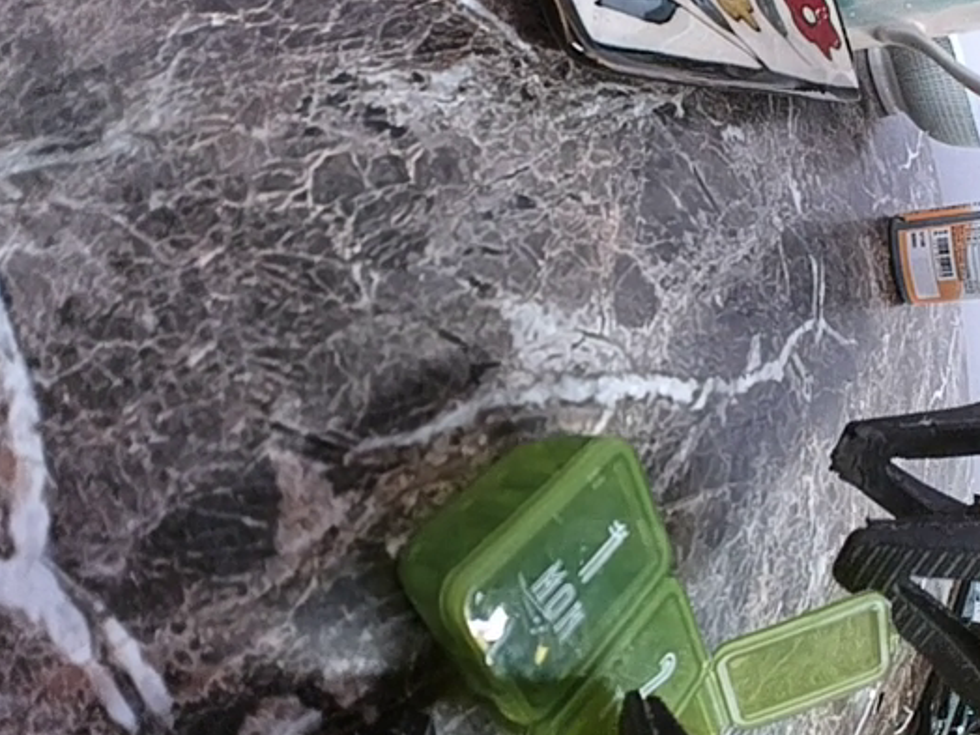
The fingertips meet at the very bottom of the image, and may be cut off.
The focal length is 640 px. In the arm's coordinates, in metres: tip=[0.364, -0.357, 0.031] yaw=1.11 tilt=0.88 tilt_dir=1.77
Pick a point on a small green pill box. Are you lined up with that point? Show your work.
Small green pill box: pixel (558, 582)
Going straight down, the gripper lands at: (528, 727)
Offset right in the picture: about -0.002 m
Offset up in the picture: about 0.027 m
Picture right, in the arm's axes = (cos(yaw), sin(yaw)) = (cos(1.11), sin(1.11)) = (0.445, 0.896)
Picture up, in the arm's axes = (-sin(yaw), cos(yaw)) = (-0.896, 0.445)
Move = offset right * picture right + offset up * picture up = -0.002 * (0.445, 0.896) + 0.027 * (-0.896, 0.445) = (-0.025, 0.010) m
Goal = tip + move = (0.364, -0.357) + (-0.025, 0.010) = (0.339, -0.347) m
Length of the move = sqrt((-0.025)^2 + 0.010^2) = 0.027 m
Lined up (within 0.02 m)? 0.027 >= 0.02, so no
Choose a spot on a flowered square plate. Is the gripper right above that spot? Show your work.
Flowered square plate: pixel (717, 12)
Going straight down, the gripper lands at: (528, 727)
Offset right in the picture: about 0.075 m
Offset up in the picture: about 0.162 m
Picture right, in the arm's axes = (cos(yaw), sin(yaw)) = (cos(1.11), sin(1.11)) = (0.445, 0.896)
Picture up, in the arm's axes = (-sin(yaw), cos(yaw)) = (-0.896, 0.445)
Move = offset right * picture right + offset up * picture up = 0.075 * (0.445, 0.896) + 0.162 * (-0.896, 0.445) = (-0.112, 0.139) m
Goal = tip + move = (0.364, -0.357) + (-0.112, 0.139) = (0.252, -0.218) m
Length of the move = sqrt((-0.112)^2 + 0.139^2) = 0.179 m
Lined up (within 0.02 m)? 0.179 >= 0.02, so no
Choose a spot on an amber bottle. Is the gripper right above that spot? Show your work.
Amber bottle: pixel (979, 251)
Going straight down, the gripper lands at: (528, 727)
Offset right in the picture: about 0.282 m
Offset up in the picture: about 0.131 m
Picture right, in the arm's axes = (cos(yaw), sin(yaw)) = (cos(1.11), sin(1.11)) = (0.445, 0.896)
Picture up, in the arm's axes = (-sin(yaw), cos(yaw)) = (-0.896, 0.445)
Move = offset right * picture right + offset up * picture up = 0.282 * (0.445, 0.896) + 0.131 * (-0.896, 0.445) = (0.008, 0.311) m
Goal = tip + move = (0.364, -0.357) + (0.008, 0.311) = (0.372, -0.046) m
Length of the move = sqrt(0.008^2 + 0.311^2) = 0.311 m
Lined up (within 0.02 m)? 0.311 >= 0.02, so no
